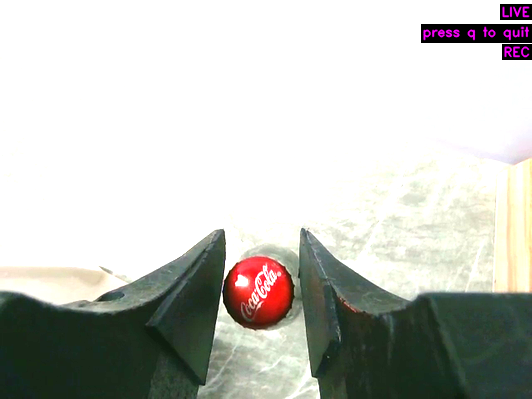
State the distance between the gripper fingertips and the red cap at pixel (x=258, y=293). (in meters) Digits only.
0.033
